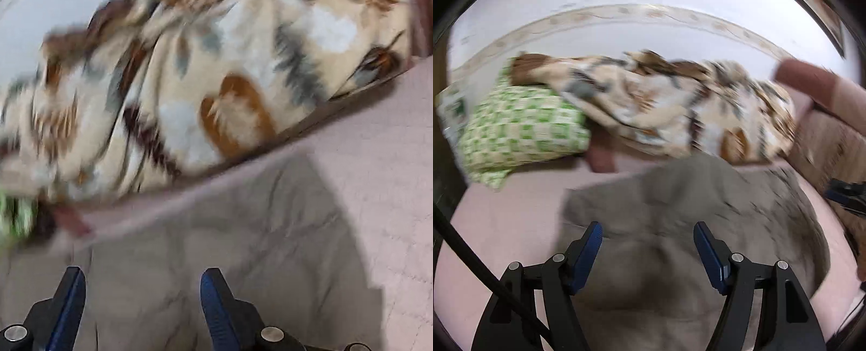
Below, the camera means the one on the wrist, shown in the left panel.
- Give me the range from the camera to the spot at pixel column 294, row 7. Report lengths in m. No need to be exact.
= 0.40
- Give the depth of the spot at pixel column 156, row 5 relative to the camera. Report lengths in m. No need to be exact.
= 0.49
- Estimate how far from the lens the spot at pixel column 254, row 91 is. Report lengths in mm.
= 418
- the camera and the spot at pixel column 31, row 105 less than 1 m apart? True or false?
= True.
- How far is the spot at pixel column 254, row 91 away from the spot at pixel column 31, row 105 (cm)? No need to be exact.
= 44
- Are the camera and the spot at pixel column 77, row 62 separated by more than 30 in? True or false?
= False.
